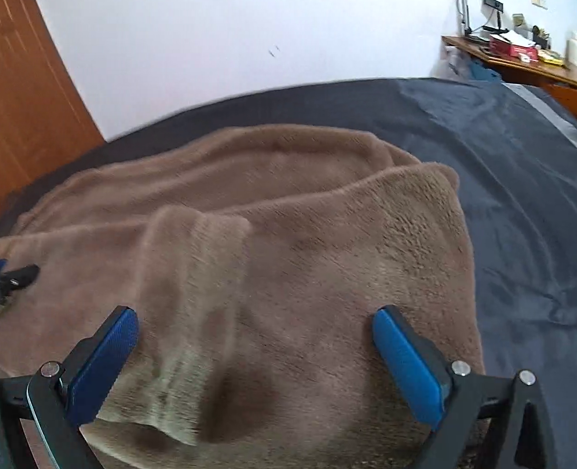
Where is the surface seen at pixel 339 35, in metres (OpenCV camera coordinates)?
(0.281, -0.971, 1.112)

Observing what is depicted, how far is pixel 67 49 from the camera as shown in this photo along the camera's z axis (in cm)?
101.0

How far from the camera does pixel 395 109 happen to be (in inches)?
11.60

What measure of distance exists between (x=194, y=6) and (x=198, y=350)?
151.3 centimetres

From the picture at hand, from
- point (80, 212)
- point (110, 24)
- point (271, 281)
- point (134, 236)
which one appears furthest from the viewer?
point (110, 24)

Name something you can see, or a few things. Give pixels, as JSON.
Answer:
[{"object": "dark bed", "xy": [536, 198]}]

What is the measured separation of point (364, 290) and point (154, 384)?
3.86 inches

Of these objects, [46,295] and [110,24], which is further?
[110,24]

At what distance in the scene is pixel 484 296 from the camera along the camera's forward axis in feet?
0.448

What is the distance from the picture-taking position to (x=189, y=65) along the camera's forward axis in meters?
1.222

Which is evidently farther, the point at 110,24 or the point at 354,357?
the point at 110,24

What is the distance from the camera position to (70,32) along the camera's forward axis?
3.048 ft

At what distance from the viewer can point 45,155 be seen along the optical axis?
103.9 centimetres

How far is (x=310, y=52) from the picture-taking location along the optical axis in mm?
1187

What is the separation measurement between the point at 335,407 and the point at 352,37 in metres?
1.492

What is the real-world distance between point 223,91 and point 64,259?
56.56 inches

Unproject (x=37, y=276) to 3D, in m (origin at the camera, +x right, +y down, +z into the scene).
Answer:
(-0.206, 0.038, 0.160)

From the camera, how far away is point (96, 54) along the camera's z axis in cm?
108.8
